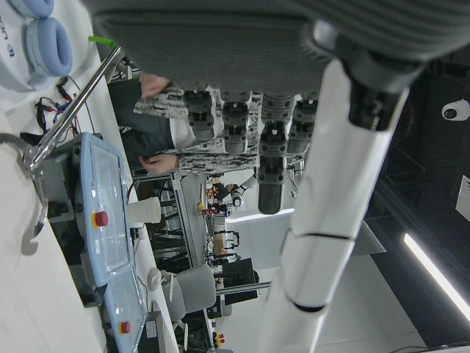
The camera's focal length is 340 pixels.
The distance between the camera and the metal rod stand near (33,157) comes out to 479 millimetres.
